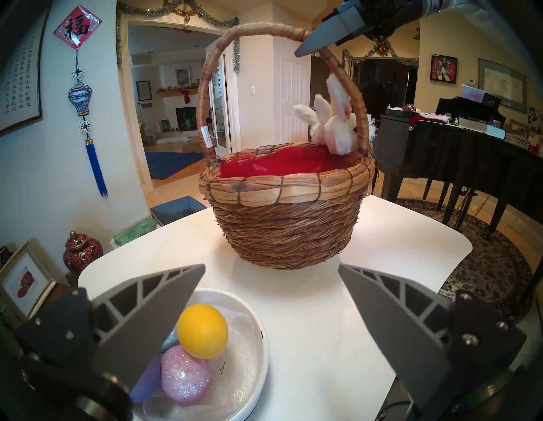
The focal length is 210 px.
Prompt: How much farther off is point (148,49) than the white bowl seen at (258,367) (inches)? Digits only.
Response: 118.4

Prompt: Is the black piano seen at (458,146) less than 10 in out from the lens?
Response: Nope.

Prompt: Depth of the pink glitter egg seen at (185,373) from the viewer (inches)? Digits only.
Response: 5.5

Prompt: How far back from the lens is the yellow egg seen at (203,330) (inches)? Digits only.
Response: 5.9

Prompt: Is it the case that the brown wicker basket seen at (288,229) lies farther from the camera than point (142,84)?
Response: Nope.

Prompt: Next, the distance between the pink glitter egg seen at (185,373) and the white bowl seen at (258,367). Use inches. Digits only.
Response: 2.3

